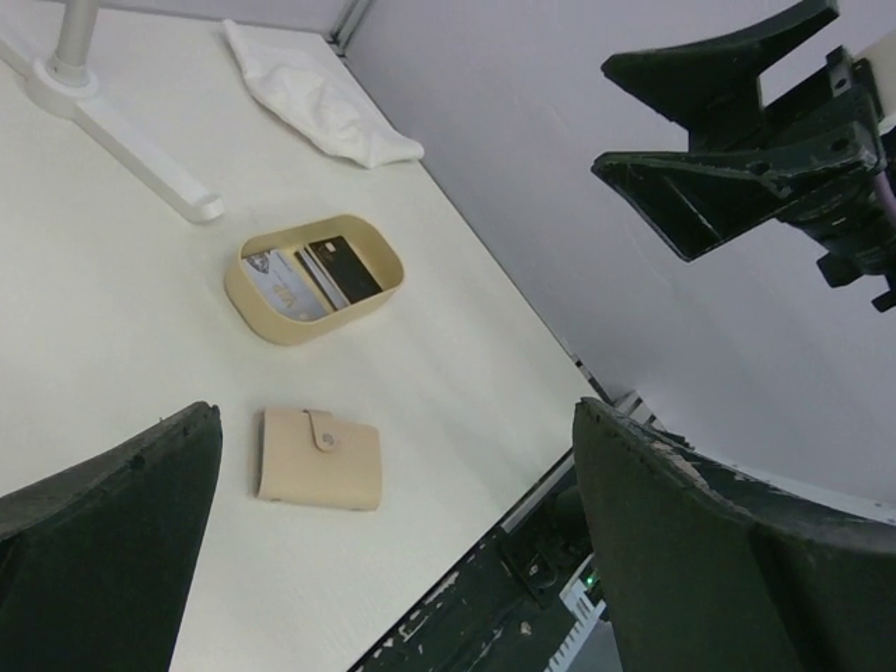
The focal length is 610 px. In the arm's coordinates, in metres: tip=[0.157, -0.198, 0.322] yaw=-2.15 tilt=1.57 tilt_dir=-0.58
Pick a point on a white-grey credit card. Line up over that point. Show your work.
White-grey credit card: pixel (280, 283)
Spot straight below the gripper: (115, 661)
Gap right in the image: about 0.053 m
Gap up in the image: about 0.323 m
Image right, in the arm's axes = (cos(yaw), sin(yaw)) = (cos(-2.15), sin(-2.15)) = (-0.547, -0.837)
Image up, in the arm's axes = (-sin(yaw), cos(yaw)) = (0.837, -0.547)
Move = gap right * image right + gap up * image up = 0.053 * (-0.547, -0.837) + 0.323 * (0.837, -0.547) = (0.241, -0.221) m
Goal = tip + move = (0.157, -0.198) + (0.241, -0.221) = (0.398, -0.419) m
Distance to move = sqrt(0.241^2 + (-0.221)^2) = 0.327 m
Already lined up (within 0.02 m)? 0.327 >= 0.02, so no
